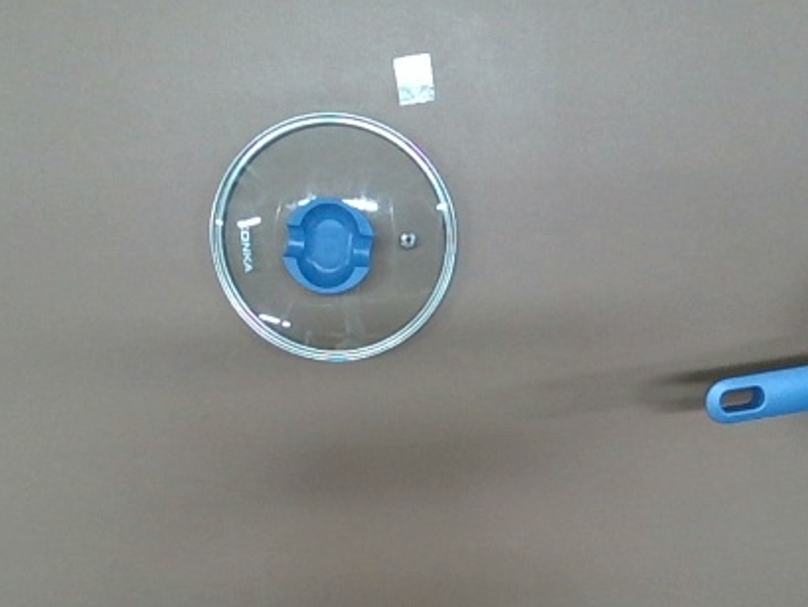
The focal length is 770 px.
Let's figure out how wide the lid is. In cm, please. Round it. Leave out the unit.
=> 17
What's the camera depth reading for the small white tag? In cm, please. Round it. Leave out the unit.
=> 51
